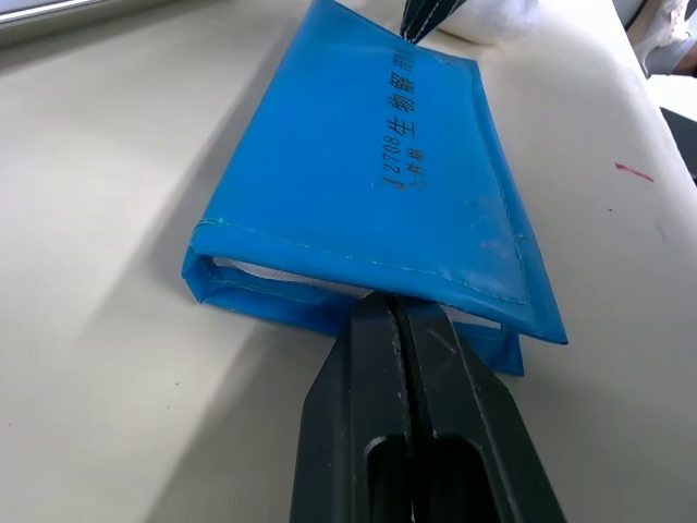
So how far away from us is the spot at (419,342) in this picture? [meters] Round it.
approx. 0.07 meters
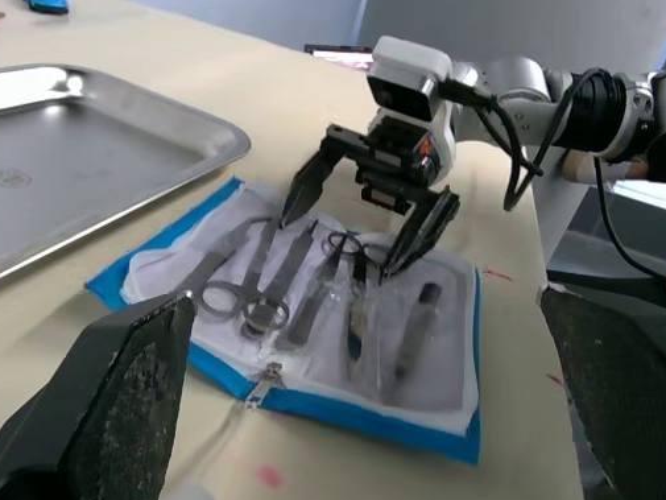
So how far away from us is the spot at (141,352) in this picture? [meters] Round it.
approx. 0.07 meters
